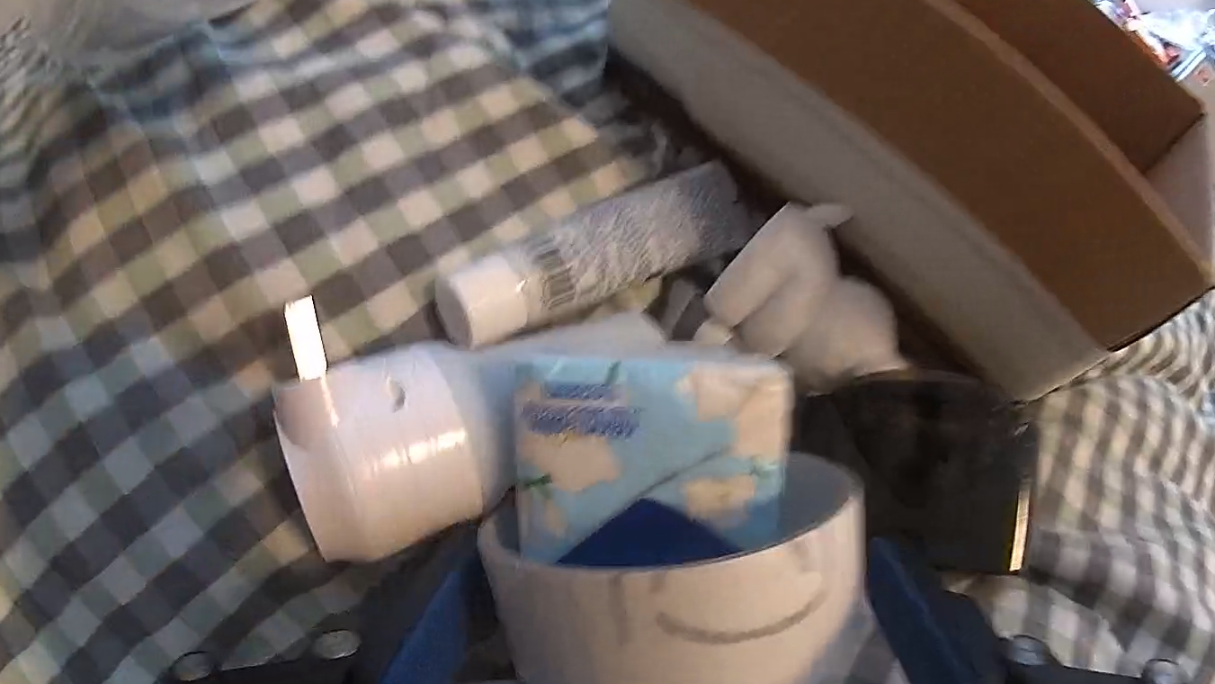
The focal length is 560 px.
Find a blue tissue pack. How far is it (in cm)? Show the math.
Pixel: (690, 431)
Edges: (517, 461), (788, 446)
Apparent span = √((788 − 517)² + (461 − 446)²) = 271 px
Real span ≈ 5.1 cm
Distance from the camera = focal length × real span ÷ apparent span = 560 × 5.1 ÷ 271 = 10.5 cm
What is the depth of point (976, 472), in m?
0.133
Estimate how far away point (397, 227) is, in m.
0.123
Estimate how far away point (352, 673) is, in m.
0.063
